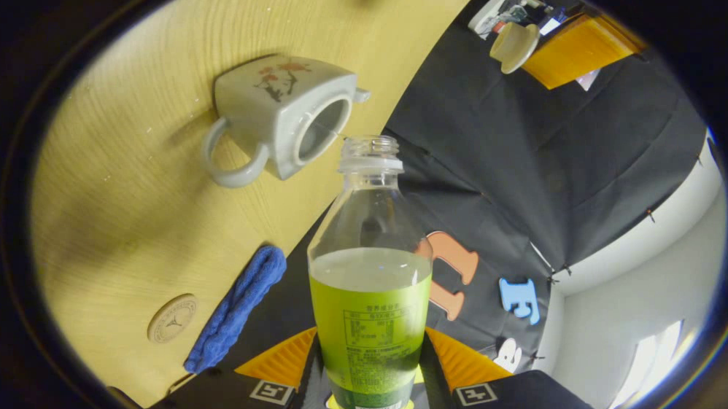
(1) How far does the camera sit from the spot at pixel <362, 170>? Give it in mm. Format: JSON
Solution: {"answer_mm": 107}
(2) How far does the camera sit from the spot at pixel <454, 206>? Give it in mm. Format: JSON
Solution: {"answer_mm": 781}
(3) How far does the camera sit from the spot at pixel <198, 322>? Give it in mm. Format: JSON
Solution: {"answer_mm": 246}
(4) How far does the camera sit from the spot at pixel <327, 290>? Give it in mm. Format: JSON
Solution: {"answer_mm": 94}
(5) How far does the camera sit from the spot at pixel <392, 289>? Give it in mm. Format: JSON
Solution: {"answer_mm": 90}
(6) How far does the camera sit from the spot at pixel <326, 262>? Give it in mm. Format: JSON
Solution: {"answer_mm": 97}
